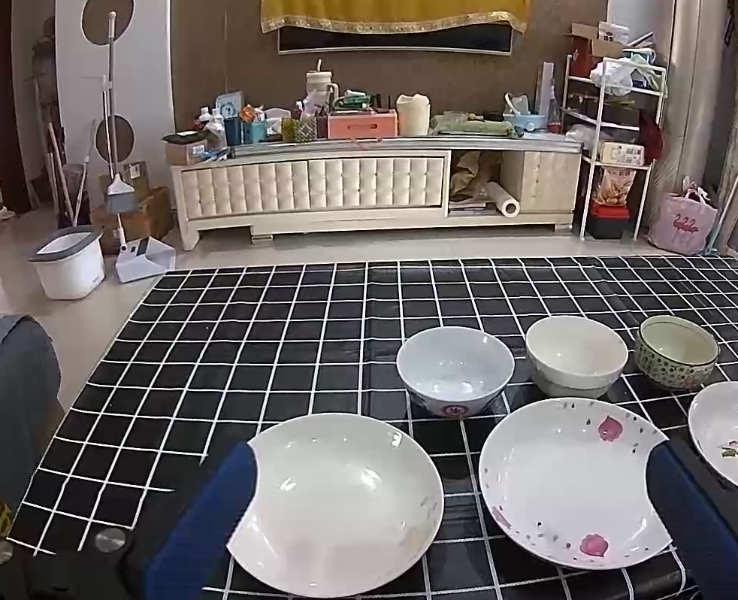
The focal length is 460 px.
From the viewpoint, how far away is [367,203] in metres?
1.801

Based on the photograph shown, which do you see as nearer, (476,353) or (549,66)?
(476,353)

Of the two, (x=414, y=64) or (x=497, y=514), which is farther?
(x=414, y=64)

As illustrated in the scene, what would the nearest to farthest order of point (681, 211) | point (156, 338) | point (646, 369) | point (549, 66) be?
1. point (646, 369)
2. point (156, 338)
3. point (681, 211)
4. point (549, 66)

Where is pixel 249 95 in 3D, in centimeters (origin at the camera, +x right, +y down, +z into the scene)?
(-56.4, -89.8, 187.3)

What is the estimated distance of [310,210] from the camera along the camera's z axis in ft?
5.906

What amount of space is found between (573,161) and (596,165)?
0.104 metres

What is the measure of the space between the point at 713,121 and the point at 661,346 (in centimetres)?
182.2

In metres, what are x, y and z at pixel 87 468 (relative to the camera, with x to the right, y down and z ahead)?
(-0.289, 0.162, 0.376)

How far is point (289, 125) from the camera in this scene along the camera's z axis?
5.400 ft

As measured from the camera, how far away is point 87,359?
1.226 metres

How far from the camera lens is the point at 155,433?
420 millimetres

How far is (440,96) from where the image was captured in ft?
6.152

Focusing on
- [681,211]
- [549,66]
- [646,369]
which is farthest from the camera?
[549,66]

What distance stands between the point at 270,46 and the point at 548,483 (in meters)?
1.988

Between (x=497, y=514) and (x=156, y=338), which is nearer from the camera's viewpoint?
(x=497, y=514)

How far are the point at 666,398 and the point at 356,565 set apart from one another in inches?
14.46

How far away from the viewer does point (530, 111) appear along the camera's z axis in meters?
1.889

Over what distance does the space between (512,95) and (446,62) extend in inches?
13.36

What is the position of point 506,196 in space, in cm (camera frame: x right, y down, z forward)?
(57.8, -44.4, 186.1)

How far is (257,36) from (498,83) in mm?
1097

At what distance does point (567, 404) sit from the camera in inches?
15.32

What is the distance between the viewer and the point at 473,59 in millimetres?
1791
